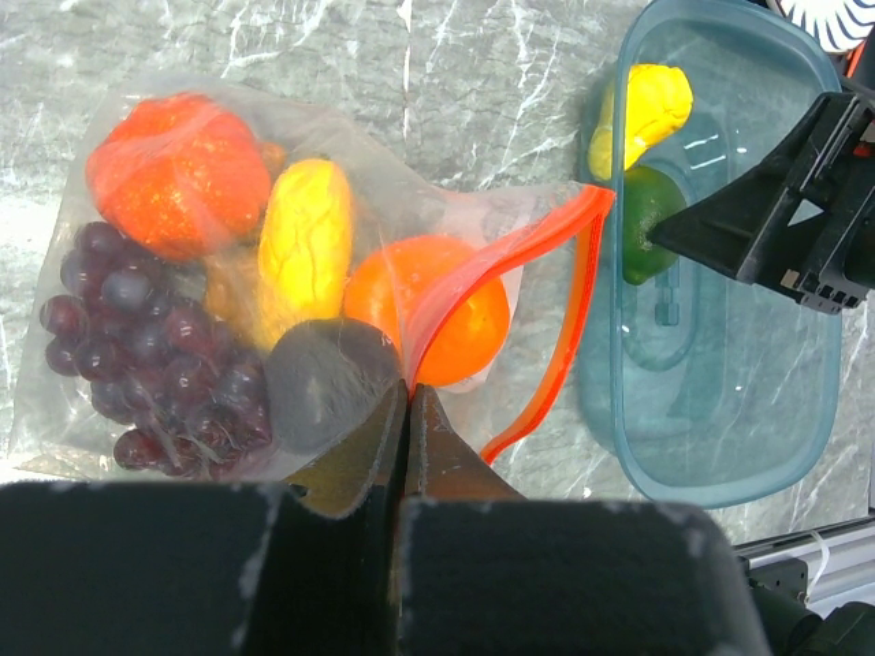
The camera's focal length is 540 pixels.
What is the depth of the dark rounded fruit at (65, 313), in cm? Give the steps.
Actual span ≈ 1.9 cm
Endpoints: (56, 333), (74, 297)
Span in pixels = √((74 - 56)² + (333 - 297)²) = 40 px
Distance from the camera = focal length × actual span / span in pixels = 540 × 1.9 / 40 = 25.6 cm
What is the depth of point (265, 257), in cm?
26.0
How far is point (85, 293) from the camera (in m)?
0.246
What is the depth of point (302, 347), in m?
0.241
